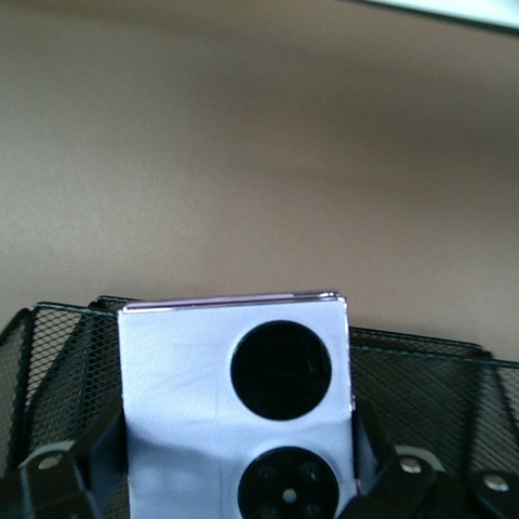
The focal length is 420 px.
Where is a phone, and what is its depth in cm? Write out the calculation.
Pixel: (234, 406)
Endpoints: (125, 416), (355, 403)
Span in the image = √((355 − 125)² + (416 − 403)²) = 230 px
Real span ≈ 7.5 cm
Distance from the camera = focal length × real span ÷ span in the image = 420 × 7.5 ÷ 230 = 13.7 cm
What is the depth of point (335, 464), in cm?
13.4
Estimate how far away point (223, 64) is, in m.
0.269
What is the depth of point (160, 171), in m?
0.265
